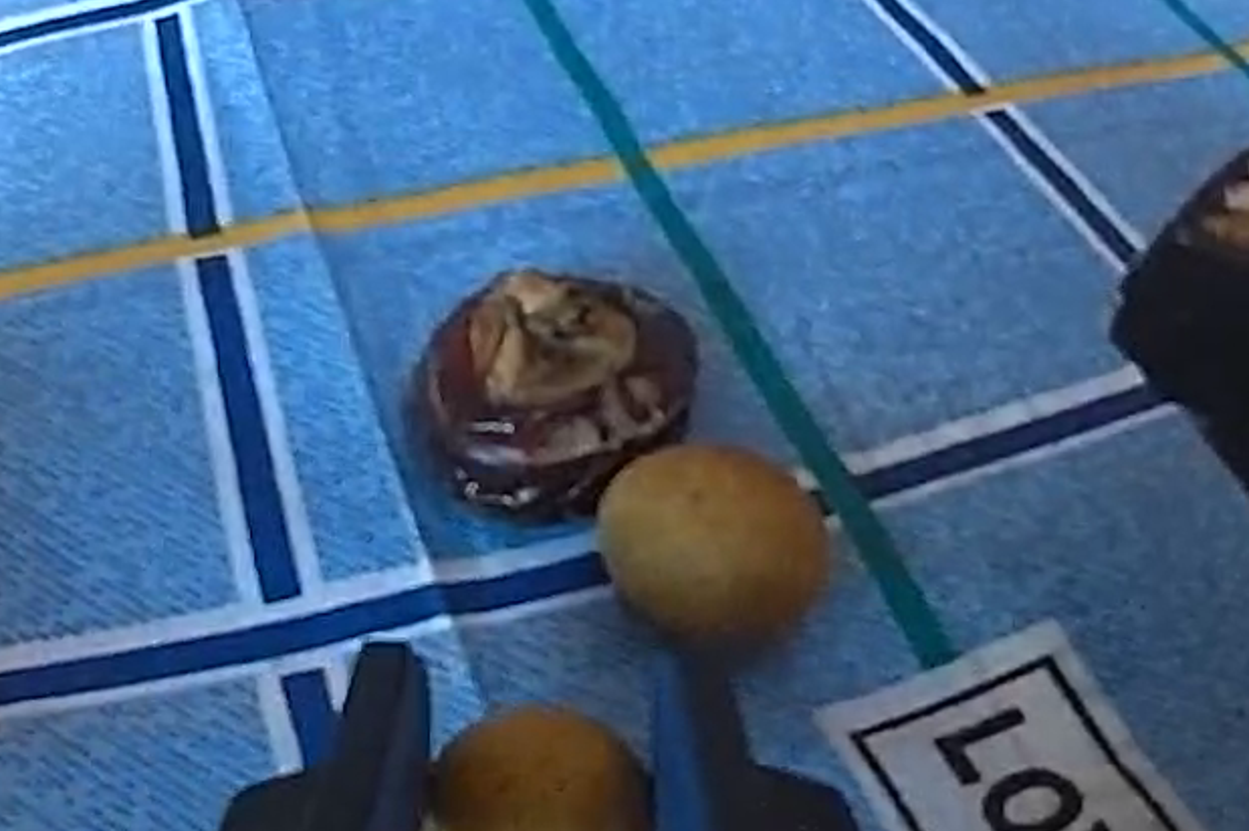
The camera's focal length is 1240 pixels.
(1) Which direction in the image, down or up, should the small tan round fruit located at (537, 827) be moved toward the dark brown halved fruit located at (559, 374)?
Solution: Up
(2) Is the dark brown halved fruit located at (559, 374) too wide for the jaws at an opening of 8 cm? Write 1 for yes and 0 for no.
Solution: 0
